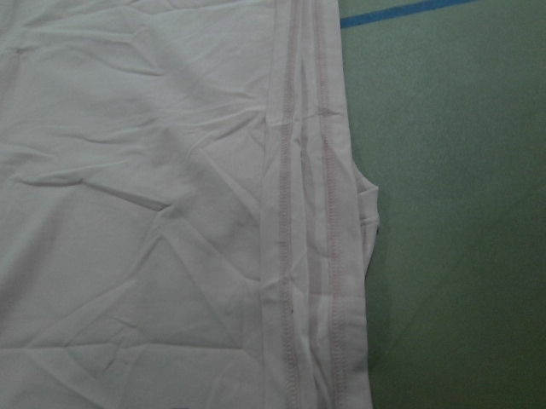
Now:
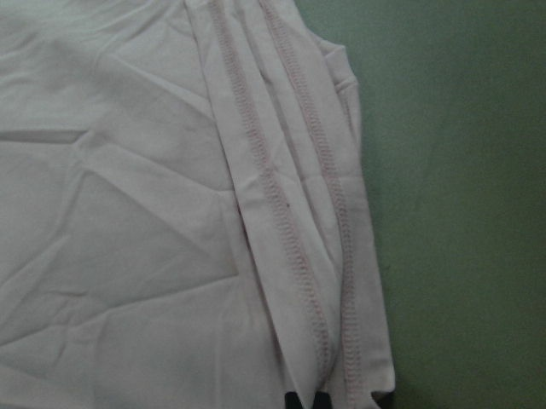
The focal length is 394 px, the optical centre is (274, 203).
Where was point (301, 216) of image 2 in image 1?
[298, 321]
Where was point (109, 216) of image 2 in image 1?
[167, 274]
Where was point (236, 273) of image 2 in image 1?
[240, 347]
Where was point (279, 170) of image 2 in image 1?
[294, 278]
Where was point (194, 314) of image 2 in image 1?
[202, 368]
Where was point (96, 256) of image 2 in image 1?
[150, 302]
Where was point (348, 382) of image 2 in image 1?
out of view
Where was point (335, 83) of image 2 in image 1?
[361, 218]
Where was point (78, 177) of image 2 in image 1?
[154, 238]
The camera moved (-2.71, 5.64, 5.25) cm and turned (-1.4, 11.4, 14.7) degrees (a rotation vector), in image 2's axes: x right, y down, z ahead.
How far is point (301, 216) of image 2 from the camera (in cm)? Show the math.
Same point in image 1: (298, 321)
Lens distortion: small
Without the rotation = (298, 321) rotated by (1.4, -11.4, -14.7) degrees = (248, 311)
Shift in y = 311 − 216 = 95 px
Pixels from centre = 311 − 203 = 108 px
Depth = (focal length × move down − pixels from centre × move ahead) / shift = (394 × 5.64 − 108 × 5.25) / 95 = (2222.16 − 567) / 95 = 1655.16 / 95 = 17.4 cm
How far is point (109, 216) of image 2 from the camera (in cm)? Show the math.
Same point in image 1: (167, 274)
Lens distortion: small
Without the rotation = (167, 274) rotated by (1.4, -11.4, -14.7) degrees = (101, 306)
Shift in y = 306 − 216 = 90 px
Pixels from centre = 306 − 203 = 103 px
Depth = (focal length × move down − pixels from centre × move ahead) / shift = (394 × 5.64 − 103 × 5.25) / 90 = (2222.16 − 540.75) / 90 = 1681.41 / 90 = 18.7 cm
